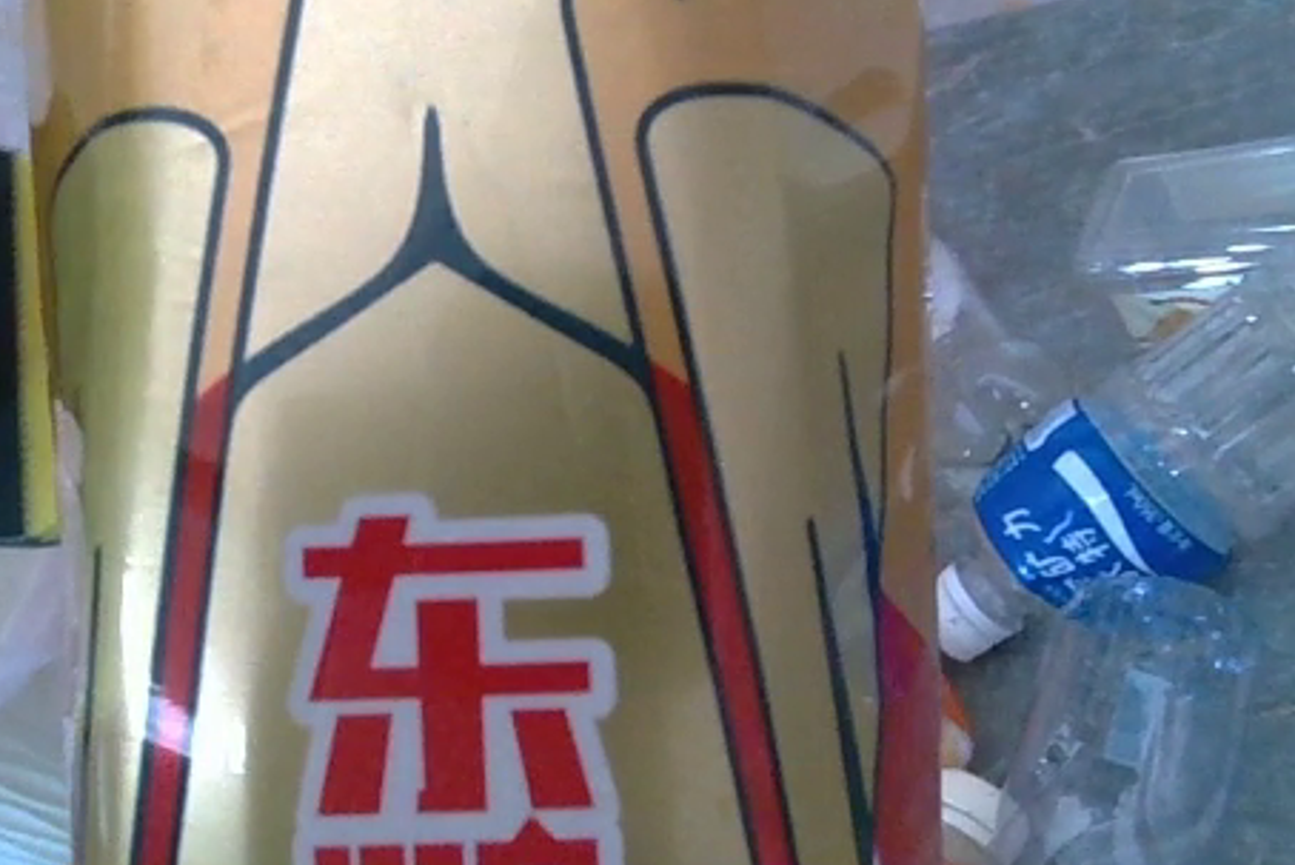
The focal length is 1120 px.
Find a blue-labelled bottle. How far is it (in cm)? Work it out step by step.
Position in the image: (1188, 455)
Edge pixels: (1104, 383), (1226, 562)
Size in the image = √((1226 - 1104)² + (562 - 383)²) = 217 px
True size ≈ 6.5 cm
Distance from the camera = focal length × true size / size in the image = 1120 × 6.5 / 217 = 33.5 cm
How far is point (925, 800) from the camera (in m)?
0.062
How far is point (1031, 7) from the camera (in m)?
0.581
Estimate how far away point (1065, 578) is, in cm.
34.3
